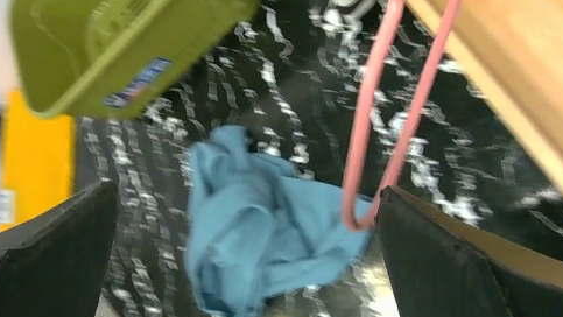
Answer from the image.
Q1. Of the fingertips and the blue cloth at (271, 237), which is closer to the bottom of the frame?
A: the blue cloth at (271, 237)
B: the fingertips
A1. A

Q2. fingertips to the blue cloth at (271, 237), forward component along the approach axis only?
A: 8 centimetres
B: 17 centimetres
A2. B

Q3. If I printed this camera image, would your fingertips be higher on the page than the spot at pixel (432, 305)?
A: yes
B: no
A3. A

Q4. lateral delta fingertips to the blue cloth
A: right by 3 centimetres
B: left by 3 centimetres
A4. A

